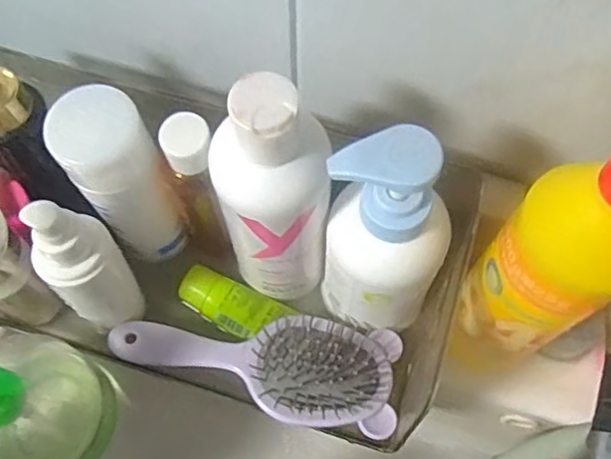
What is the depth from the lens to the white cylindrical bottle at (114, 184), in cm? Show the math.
Edges: (69, 91), (170, 259)
Real span parallel to the image plane ≈ 11.9 cm
Span in pixels = √((170 − 69)² + (259 − 91)²) = 196 px
Focal length ≈ 630 px
Depth = focal length × real span / span in pixels = 630 × 11.9 / 196 = 38.2 cm
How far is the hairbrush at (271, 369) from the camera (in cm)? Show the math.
Edges: (106, 337), (393, 388)
Real span parallel to the image plane ≈ 18.6 cm
Span in pixels = √((393 − 106)² + (388 − 337)²) = 291 px
Depth = focal length × real span / span in pixels = 630 × 18.6 / 291 = 40.3 cm
